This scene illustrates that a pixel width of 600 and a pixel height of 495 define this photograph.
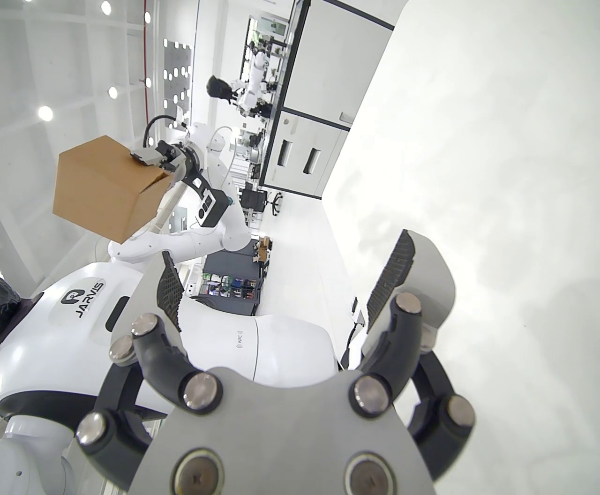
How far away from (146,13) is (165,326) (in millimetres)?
8481

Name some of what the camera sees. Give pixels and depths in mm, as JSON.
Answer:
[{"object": "carton", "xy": [105, 186], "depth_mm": 230}]

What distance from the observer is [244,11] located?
17.172 feet

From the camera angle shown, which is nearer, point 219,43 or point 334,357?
point 334,357

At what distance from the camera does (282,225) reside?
444.1 centimetres

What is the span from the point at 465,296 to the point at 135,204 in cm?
41.1

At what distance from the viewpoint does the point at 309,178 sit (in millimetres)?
1067

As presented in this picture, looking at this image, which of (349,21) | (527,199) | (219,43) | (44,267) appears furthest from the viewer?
(219,43)

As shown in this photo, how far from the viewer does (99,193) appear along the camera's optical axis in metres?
0.234

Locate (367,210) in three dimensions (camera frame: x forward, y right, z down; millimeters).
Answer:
(526, 186, -72)

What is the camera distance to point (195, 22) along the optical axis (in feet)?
17.528

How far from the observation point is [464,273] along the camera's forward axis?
279mm

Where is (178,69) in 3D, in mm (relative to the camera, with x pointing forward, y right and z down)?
(5946, -2997, -4738)

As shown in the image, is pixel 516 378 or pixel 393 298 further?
pixel 516 378

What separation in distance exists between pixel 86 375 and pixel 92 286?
5.76 inches

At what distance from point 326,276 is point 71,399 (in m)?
2.038

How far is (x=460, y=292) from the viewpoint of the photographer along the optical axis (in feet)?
0.922

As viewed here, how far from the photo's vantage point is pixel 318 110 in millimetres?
869
